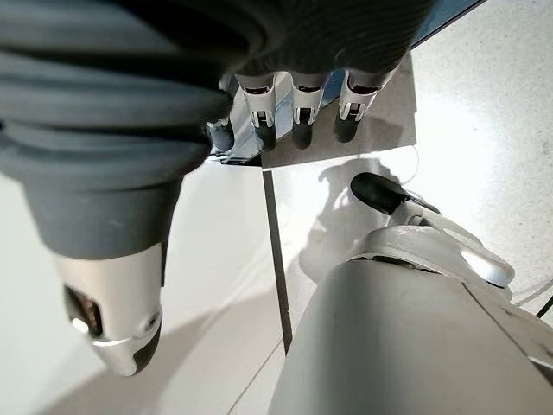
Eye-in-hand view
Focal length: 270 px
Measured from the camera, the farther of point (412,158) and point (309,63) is point (412,158).
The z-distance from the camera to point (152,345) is 3.5 inches.
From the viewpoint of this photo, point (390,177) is 25.0 inches away.
